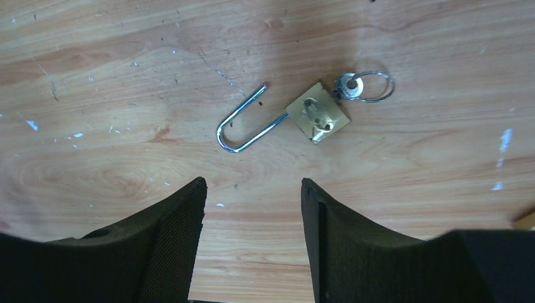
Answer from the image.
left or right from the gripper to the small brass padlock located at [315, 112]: right
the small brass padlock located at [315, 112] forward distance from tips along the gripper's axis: 3.4 cm
